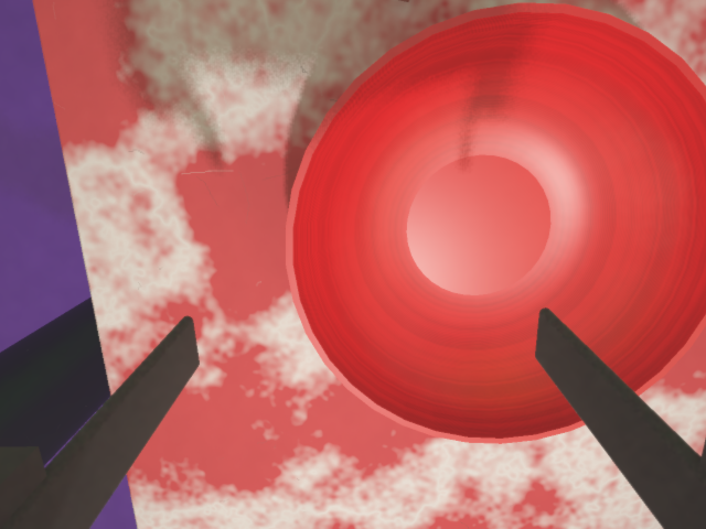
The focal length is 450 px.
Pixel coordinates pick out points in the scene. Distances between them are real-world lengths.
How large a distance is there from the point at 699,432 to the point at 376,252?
0.229 metres

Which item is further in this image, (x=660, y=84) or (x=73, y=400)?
(x=73, y=400)

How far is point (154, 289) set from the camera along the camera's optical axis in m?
0.253

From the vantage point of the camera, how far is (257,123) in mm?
226

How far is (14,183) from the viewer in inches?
41.93

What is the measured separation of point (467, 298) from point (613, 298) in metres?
0.072

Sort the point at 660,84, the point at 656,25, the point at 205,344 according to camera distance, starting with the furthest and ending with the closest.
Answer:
the point at 205,344, the point at 656,25, the point at 660,84

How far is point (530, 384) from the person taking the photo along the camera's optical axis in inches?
9.03

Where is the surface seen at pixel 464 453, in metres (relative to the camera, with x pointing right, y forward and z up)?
(0.070, 0.280, -0.118)

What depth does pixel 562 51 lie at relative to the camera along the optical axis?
181mm

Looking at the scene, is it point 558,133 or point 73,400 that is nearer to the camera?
point 558,133

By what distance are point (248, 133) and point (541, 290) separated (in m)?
0.174

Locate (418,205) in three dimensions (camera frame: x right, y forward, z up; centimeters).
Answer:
(3.4, 23.2, 3.1)

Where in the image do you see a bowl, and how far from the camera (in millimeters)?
[511, 217], 232 millimeters

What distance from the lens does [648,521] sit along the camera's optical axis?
292 mm

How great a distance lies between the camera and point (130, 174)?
235 mm

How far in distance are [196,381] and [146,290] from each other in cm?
6.2

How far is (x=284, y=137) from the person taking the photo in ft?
0.746
